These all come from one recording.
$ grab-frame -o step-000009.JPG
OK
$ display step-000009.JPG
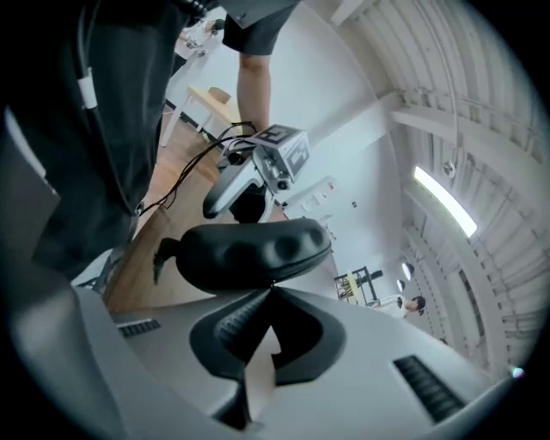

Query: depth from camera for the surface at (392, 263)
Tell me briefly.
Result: Close to 4.06m.
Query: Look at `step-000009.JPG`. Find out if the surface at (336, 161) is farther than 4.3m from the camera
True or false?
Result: False
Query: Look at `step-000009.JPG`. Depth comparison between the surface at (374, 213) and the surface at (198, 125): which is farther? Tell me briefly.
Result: The surface at (374, 213), by depth.
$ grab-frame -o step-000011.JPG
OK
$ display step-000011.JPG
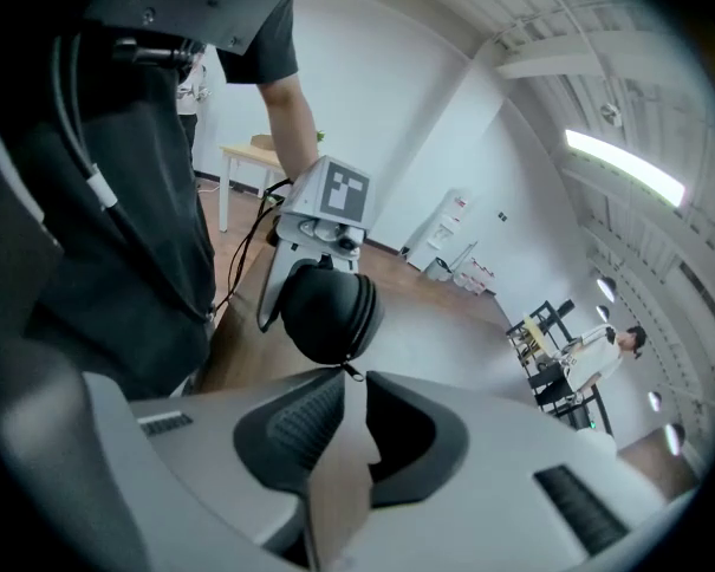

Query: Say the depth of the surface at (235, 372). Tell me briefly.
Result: 0.24m.
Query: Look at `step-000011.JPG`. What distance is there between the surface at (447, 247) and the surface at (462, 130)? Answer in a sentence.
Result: My estimate is 1.69m.
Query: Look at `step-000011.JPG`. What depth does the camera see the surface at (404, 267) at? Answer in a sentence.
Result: Its depth is about 2.45m.
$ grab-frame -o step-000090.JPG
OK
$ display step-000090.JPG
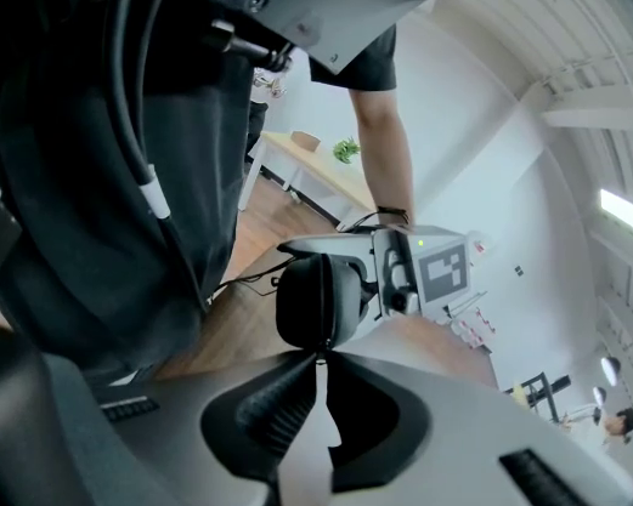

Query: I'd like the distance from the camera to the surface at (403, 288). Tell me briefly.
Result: Roughly 0.18m.
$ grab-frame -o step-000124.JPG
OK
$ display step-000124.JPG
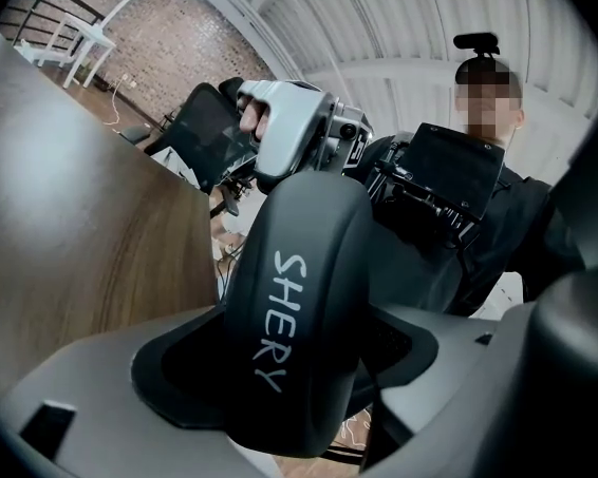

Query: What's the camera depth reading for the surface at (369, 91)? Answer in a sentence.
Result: It's about 1.90m away.
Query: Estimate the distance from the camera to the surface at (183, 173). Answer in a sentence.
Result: Its depth is about 0.72m.
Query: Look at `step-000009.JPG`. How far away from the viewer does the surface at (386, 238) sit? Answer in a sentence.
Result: Its depth is about 3.57m.
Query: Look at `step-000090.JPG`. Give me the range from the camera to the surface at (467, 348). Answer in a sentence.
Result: I'd estimate 2.27m.
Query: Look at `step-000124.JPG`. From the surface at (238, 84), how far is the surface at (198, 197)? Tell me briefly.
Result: Just about 0.83m.
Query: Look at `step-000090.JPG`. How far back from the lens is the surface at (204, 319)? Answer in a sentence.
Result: The surface at (204, 319) sits about 0.28m away.
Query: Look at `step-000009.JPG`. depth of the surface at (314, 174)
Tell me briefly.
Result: Looks like 2.17m.
